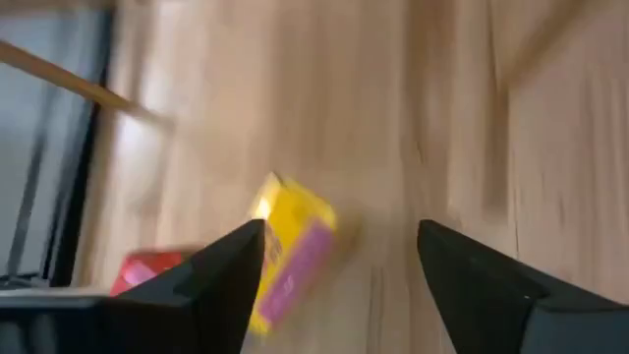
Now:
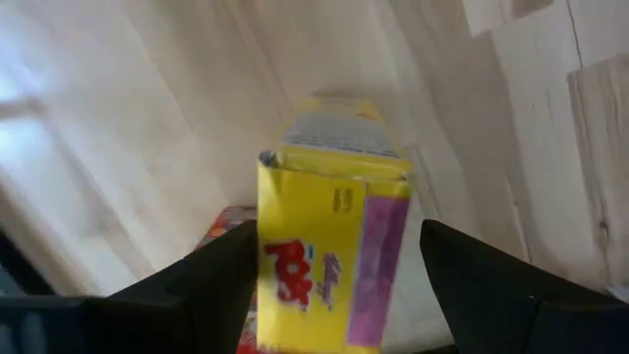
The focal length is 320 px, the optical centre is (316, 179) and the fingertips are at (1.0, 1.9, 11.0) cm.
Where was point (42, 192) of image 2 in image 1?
[129, 177]
